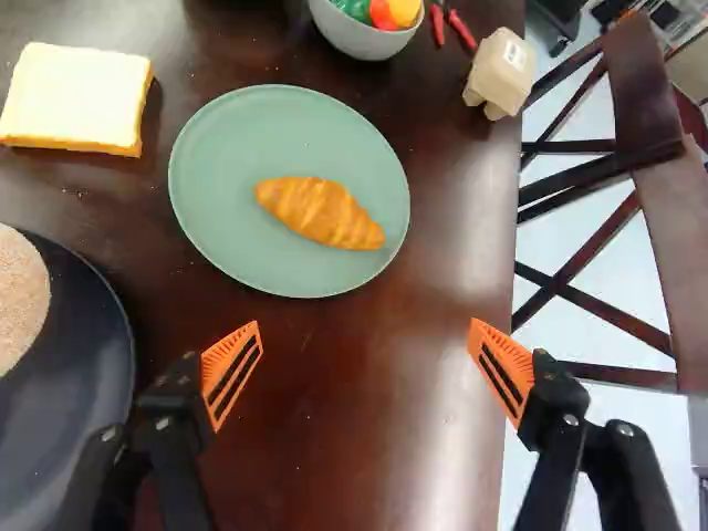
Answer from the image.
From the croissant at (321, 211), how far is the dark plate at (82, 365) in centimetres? 23.4 centimeters
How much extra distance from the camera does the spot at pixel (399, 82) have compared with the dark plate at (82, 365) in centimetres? 20.3 centimeters
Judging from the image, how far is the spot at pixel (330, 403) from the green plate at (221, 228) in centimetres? 20.3 centimeters
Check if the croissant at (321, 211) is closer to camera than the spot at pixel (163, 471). no
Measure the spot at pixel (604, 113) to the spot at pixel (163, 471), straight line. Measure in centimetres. 313.0 centimeters
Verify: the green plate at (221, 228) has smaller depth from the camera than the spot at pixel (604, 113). yes
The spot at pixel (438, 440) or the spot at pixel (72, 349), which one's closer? the spot at pixel (72, 349)
